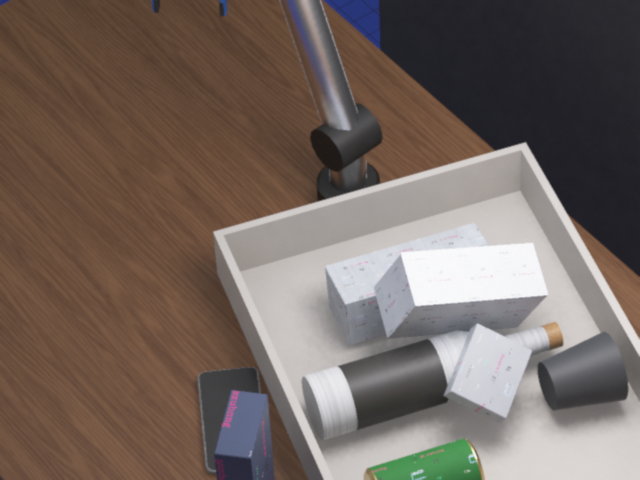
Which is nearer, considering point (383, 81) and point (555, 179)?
point (383, 81)

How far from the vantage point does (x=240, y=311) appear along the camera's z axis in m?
3.074

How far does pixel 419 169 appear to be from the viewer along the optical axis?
3263 millimetres

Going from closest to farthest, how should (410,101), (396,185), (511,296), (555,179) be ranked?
(511,296) → (396,185) → (410,101) → (555,179)

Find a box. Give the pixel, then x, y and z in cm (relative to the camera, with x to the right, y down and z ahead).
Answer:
(460, 290), at (15.7, 5.7, 293.4)

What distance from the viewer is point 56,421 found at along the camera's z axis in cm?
301.6

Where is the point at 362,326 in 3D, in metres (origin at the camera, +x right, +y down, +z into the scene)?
(0.049, 0.101, 3.048)

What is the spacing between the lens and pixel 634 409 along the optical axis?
2.992 m

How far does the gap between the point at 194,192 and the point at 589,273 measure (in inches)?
20.52

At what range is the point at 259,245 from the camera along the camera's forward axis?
10.285ft

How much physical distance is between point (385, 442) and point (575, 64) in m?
0.849

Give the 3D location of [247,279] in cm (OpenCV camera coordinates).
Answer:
(-8.7, 4.7, 314.8)

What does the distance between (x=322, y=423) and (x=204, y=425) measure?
0.489ft

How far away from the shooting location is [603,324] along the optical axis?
3.050 meters

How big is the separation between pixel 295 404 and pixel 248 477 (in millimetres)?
166

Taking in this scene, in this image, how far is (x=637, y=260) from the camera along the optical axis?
3744 millimetres

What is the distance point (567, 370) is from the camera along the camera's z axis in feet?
9.655

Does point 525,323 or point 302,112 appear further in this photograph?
point 302,112
